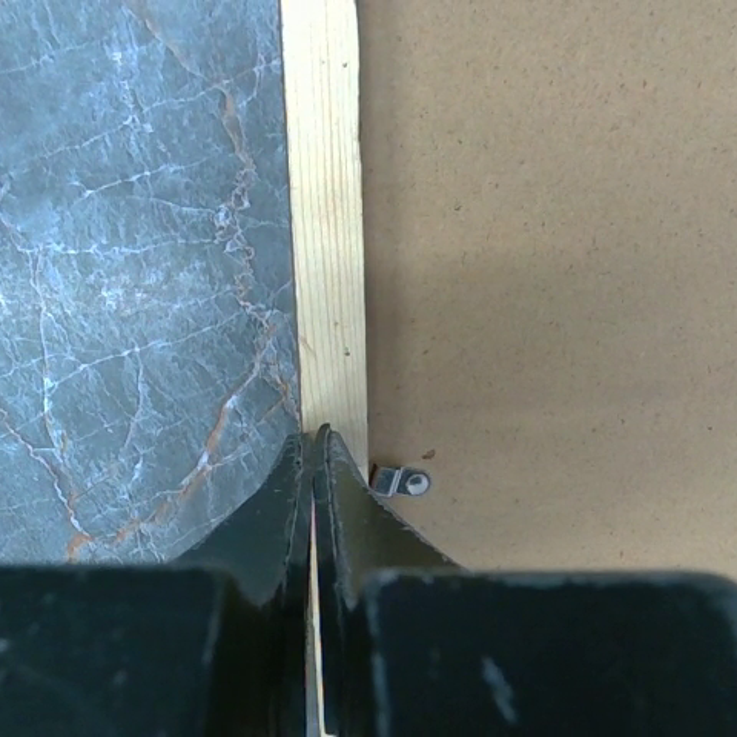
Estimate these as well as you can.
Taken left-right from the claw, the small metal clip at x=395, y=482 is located 2.0 centimetres right.
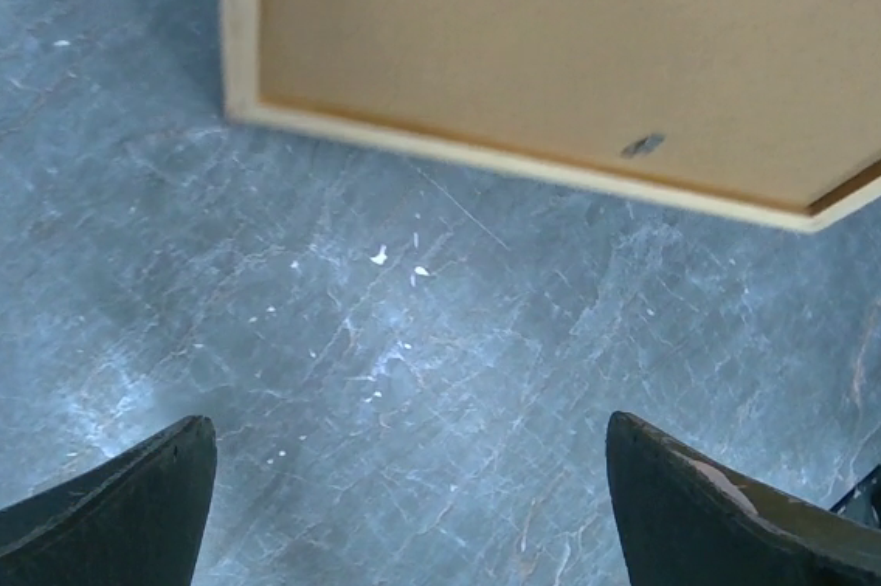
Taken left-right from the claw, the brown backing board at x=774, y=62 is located 15.2 centimetres right.
